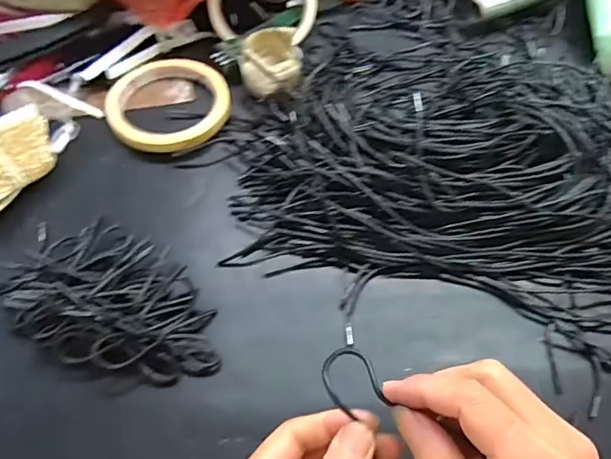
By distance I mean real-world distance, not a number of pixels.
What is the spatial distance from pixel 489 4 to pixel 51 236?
416 mm

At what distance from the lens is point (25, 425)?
29.2cm

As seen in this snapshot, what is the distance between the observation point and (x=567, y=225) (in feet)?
1.124

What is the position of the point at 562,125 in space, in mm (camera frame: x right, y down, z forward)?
(186, -74, 352)

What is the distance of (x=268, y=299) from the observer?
13.24 inches

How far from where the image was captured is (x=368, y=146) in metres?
0.353

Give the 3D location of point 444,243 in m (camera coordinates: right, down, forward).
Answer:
(0.097, 0.010, 0.339)

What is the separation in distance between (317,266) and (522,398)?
0.593ft

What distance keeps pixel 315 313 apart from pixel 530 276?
0.155 meters

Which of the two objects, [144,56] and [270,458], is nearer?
[270,458]

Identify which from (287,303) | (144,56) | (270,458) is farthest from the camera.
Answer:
(144,56)

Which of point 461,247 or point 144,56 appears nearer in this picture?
point 461,247

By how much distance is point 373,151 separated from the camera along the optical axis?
35.1cm

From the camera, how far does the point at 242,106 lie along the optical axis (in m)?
0.419

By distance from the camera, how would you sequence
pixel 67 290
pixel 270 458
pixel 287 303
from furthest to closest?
1. pixel 287 303
2. pixel 67 290
3. pixel 270 458

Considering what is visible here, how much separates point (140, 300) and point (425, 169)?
208 millimetres

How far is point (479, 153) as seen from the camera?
0.355m

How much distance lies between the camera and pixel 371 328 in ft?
1.040

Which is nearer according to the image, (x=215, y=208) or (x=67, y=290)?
(x=67, y=290)

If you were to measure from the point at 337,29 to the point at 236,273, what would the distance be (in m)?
0.260

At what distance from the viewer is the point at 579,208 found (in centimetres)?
34.0

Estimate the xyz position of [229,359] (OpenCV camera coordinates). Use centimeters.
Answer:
(-4.8, 8.3, 30.9)

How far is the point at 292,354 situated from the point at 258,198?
121mm
